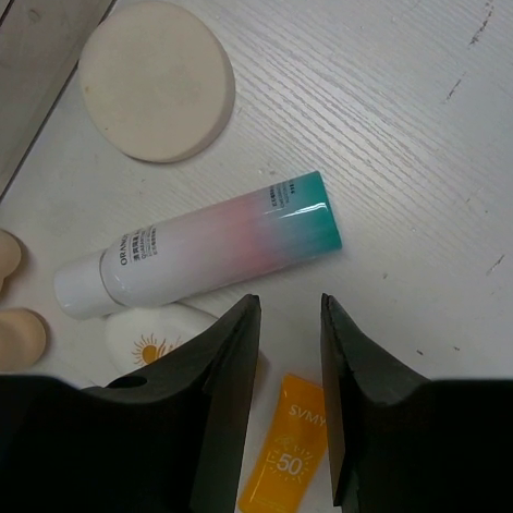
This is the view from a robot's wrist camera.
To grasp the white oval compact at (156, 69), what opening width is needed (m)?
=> The width across the white oval compact at (156, 69) works out to 0.089 meters.
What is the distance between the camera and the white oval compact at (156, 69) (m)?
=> The white oval compact at (156, 69) has a depth from the camera of 0.239 meters.
